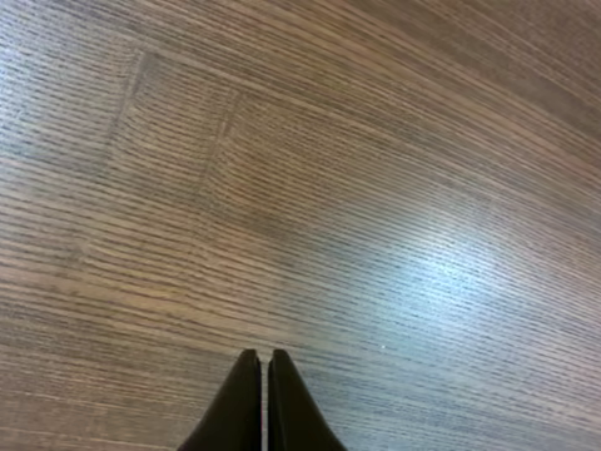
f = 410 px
Next: the spot at pixel (x=556, y=72) or the spot at pixel (x=380, y=65), which is closer to the camera?
The spot at pixel (x=380, y=65).
Estimate the camera's range to the spot at pixel (x=271, y=276). (in centimetres) Roughly is fine.
~17 centimeters.
Pick the nearer of the spot at pixel (x=377, y=79) and the spot at pixel (x=113, y=206).
The spot at pixel (x=113, y=206).
